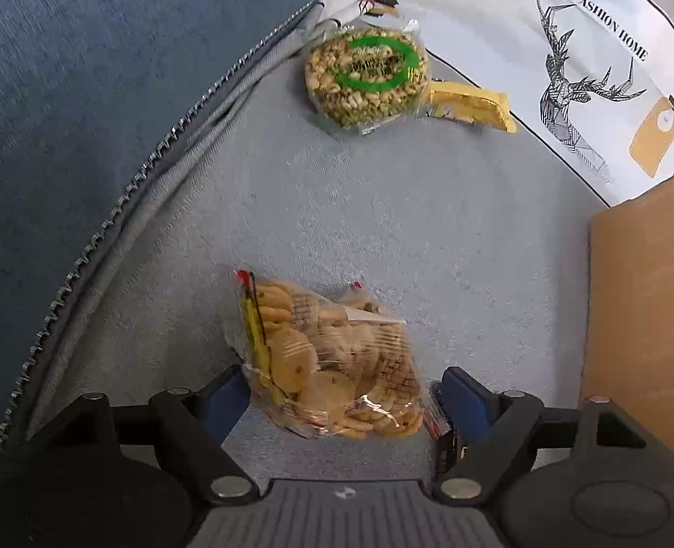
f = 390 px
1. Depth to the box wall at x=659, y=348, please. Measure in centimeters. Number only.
19.2
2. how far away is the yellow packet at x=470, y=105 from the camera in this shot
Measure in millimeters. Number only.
257
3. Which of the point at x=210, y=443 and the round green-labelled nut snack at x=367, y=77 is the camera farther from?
round green-labelled nut snack at x=367, y=77
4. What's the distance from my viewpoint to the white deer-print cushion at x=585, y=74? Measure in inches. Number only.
14.2
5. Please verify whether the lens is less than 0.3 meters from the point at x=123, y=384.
yep
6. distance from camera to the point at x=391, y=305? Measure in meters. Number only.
0.207
